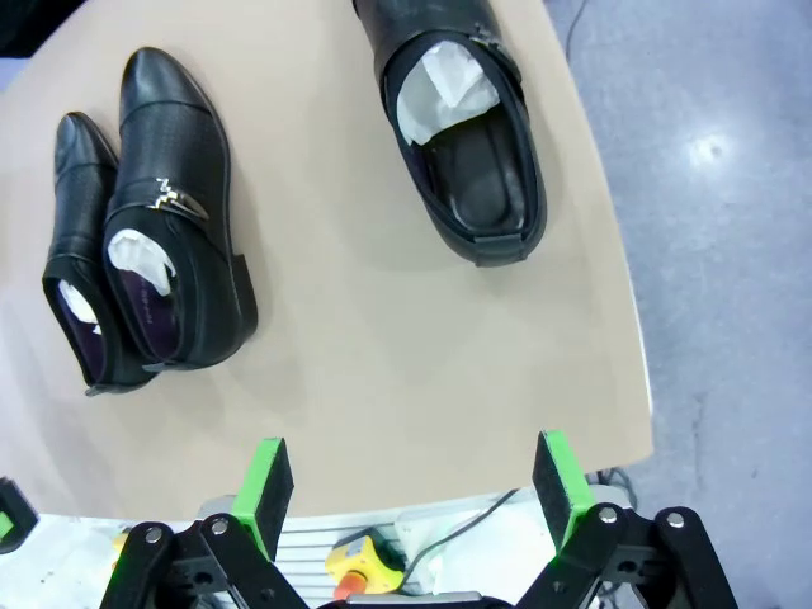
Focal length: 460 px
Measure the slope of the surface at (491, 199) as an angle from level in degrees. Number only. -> 20
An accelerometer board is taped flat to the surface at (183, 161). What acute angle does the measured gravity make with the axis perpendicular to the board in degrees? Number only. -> 63
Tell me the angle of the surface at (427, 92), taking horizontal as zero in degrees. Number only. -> 64
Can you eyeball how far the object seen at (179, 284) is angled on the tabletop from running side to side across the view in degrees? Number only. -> 80
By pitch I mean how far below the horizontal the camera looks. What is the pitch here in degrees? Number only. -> 72
